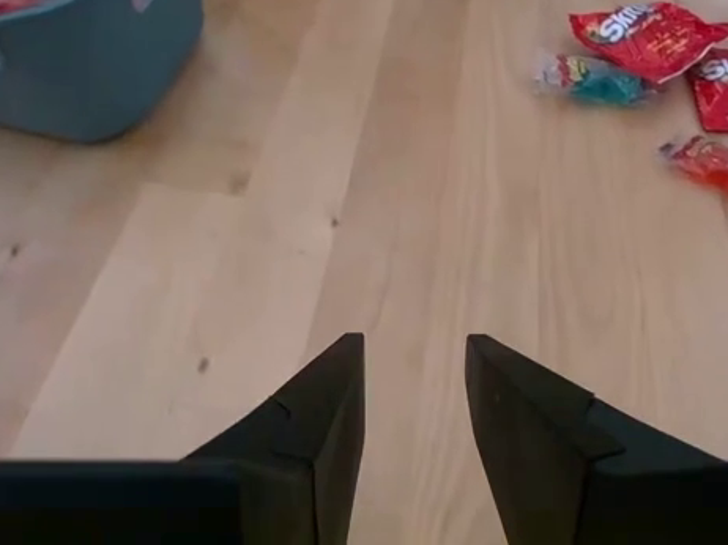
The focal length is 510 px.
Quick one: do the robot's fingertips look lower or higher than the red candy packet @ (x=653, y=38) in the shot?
Lower
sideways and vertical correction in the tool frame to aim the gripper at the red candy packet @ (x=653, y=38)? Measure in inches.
Right: 5.8 inches / up: 3.1 inches
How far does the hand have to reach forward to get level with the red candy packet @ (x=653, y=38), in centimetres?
22.1 centimetres
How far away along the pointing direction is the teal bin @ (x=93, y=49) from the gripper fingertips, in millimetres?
125 millimetres
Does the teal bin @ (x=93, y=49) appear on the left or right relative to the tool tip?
Left
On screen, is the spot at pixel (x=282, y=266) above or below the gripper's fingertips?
Above
